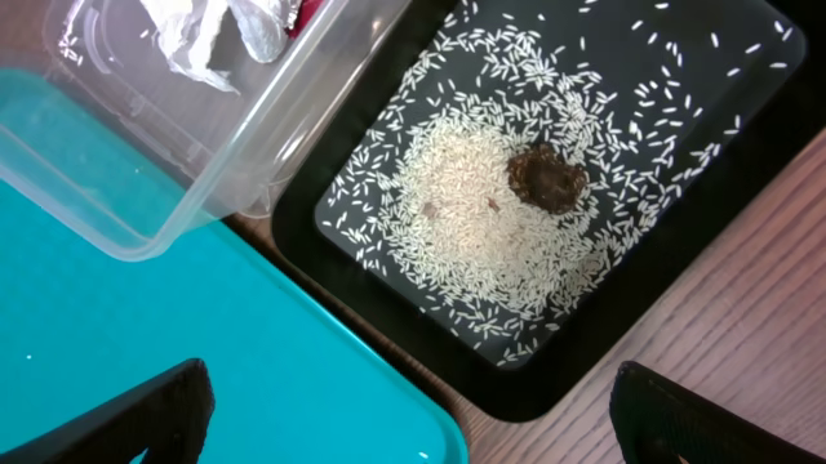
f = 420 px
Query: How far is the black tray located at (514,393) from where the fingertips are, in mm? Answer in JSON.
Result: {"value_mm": 189}
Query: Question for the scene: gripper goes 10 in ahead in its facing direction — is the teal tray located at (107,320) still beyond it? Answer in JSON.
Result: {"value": false}
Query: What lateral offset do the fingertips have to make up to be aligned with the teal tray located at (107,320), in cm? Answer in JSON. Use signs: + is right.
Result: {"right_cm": -21.7}
